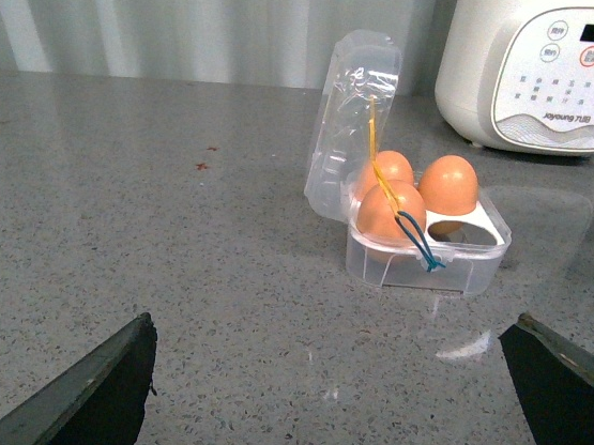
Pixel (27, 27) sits 27.2 in from the camera.
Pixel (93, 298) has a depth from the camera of 9.7 in.
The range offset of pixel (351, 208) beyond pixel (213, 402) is 3.5 in.
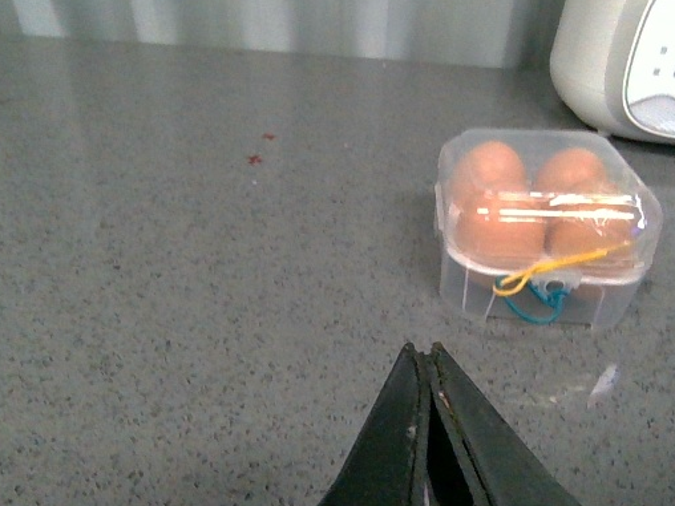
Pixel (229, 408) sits 8.4 in from the camera.
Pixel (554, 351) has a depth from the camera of 9.5 in.
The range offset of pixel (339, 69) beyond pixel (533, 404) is 16.7 in.
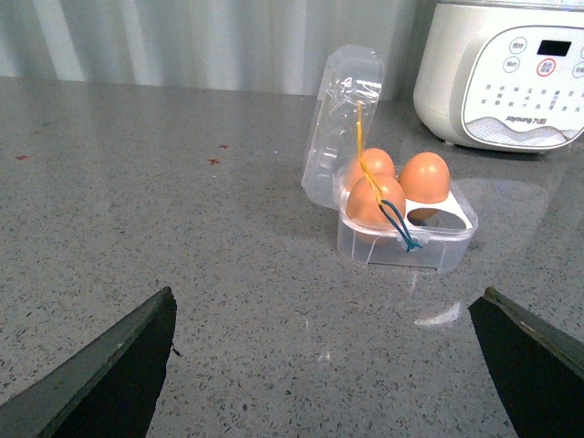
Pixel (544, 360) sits 3.0 in from the camera.
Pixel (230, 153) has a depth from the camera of 17.3 in.
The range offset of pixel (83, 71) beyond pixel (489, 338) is 24.2 in.
